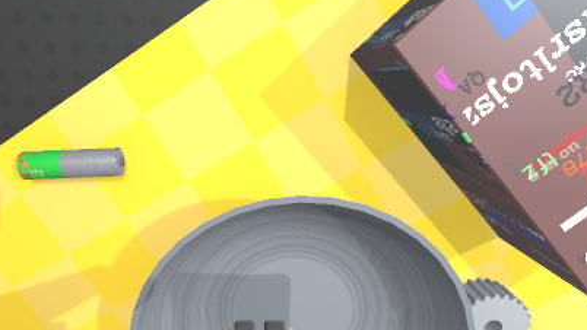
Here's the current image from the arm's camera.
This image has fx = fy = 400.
Given the box seen at x=564, y=92 and the battery seen at x=70, y=164, return the one farther from the camera. Return JSON.
Answer: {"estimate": "battery"}
Kindly provide the distance between the box seen at x=564, y=92 and the battery seen at x=70, y=164. Use mm. Return JSON.
Answer: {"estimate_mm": 203}
Looking at this photo, what's the depth of the gear seen at x=503, y=316? Use mm. Return JSON.
Answer: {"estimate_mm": 219}
Looking at this photo, what's the depth of the bowl seen at x=339, y=308? Use mm. Return JSON.
Answer: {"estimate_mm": 226}
depth of pixel x=100, y=215
Use mm. Return JSON.
Answer: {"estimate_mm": 206}
Give me the depth of pixel x=294, y=165. Use mm. Return JSON.
Answer: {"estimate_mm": 211}
